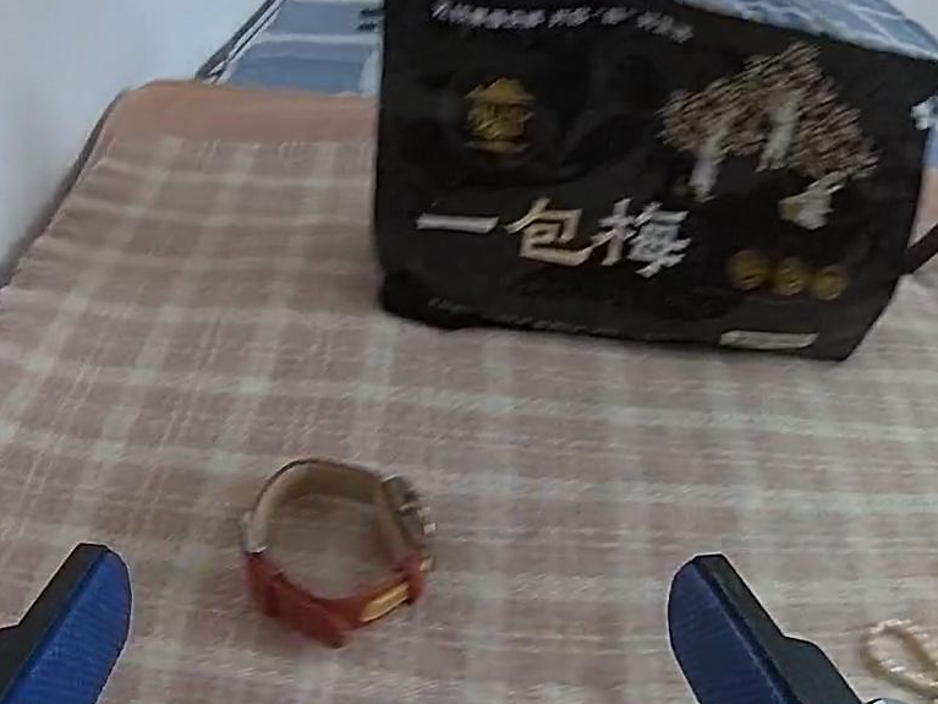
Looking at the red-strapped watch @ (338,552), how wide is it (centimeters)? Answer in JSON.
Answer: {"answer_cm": 6.0}
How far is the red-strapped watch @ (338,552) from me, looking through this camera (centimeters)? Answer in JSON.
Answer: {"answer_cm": 23.9}
